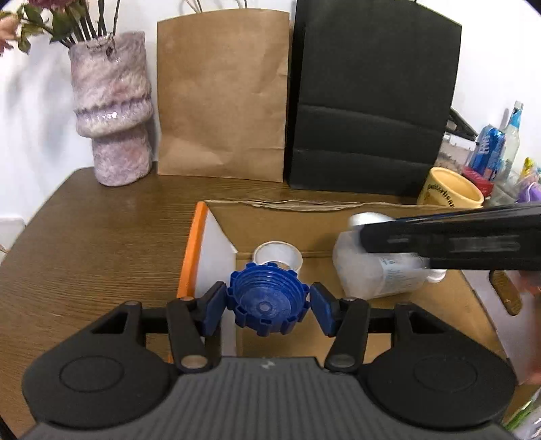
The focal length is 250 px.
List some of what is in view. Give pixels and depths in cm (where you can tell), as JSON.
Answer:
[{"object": "small white cup", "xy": [278, 251], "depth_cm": 23.7}, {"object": "yellow mug", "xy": [450, 189]}, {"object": "clear plastic bottle", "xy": [371, 274]}, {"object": "black paper bag", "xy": [368, 98], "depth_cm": 30.1}, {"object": "brown paper bag", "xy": [223, 91], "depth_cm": 32.5}, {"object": "mottled pink vase", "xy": [113, 108], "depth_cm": 27.6}]

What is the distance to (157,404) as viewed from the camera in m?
0.04

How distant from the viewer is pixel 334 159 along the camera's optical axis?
356 mm

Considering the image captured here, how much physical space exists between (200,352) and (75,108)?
395mm

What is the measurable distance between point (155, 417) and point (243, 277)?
0.12 m

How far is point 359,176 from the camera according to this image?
1.221 ft

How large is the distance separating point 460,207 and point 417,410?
0.29 metres

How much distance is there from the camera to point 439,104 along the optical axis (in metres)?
0.30

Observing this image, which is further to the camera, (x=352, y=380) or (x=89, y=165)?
(x=89, y=165)

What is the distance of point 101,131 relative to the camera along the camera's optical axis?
0.28m

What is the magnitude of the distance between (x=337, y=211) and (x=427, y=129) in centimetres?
24.8

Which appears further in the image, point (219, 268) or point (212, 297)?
point (219, 268)

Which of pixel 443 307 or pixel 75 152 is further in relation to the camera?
pixel 75 152

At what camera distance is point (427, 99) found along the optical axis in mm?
293

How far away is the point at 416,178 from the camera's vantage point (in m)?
0.37

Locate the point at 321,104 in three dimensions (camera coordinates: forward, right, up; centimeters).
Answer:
(30.8, 7.1, 16.3)

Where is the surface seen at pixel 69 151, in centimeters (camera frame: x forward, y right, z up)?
(41.1, -43.9, 16.3)

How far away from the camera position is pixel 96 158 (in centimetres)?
33.1
